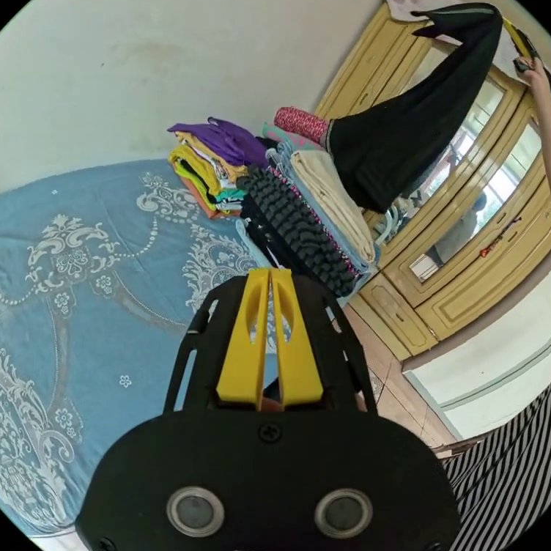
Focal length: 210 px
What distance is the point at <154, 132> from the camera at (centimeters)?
About 80.0 centimeters
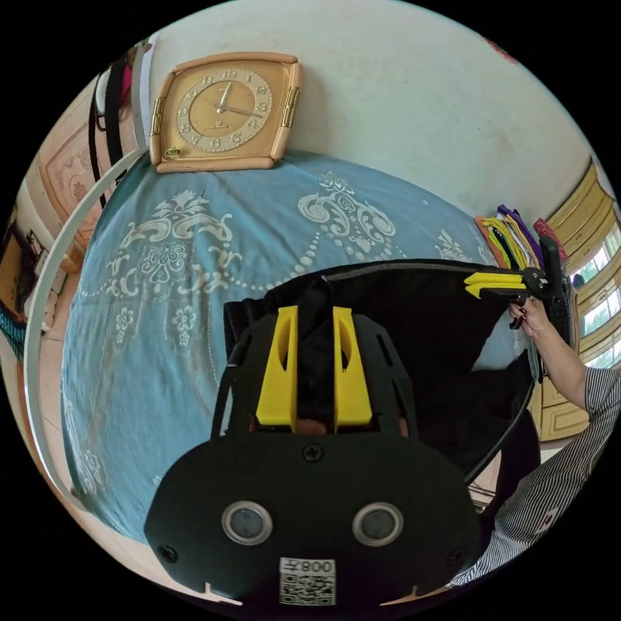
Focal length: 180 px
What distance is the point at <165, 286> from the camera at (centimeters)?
About 27.2 centimeters
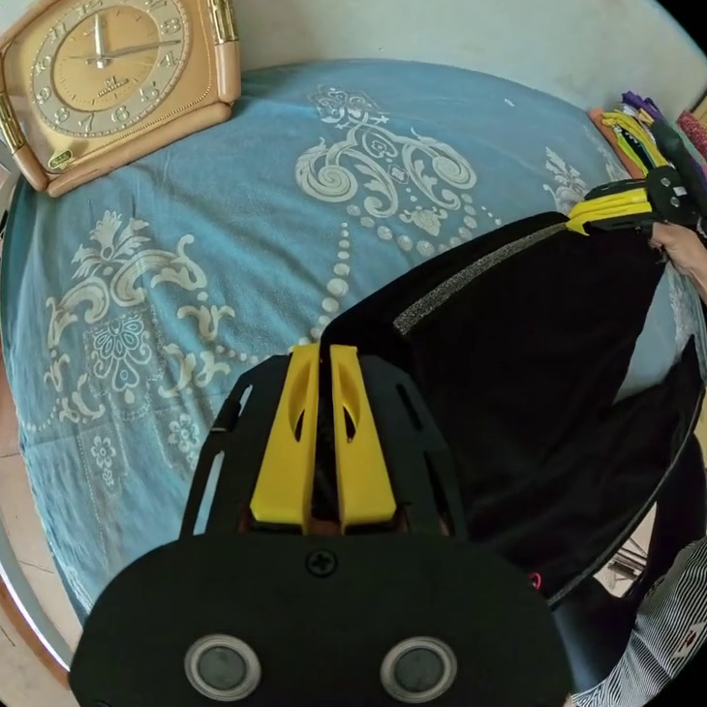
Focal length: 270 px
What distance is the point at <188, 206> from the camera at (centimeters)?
About 31.4 centimeters
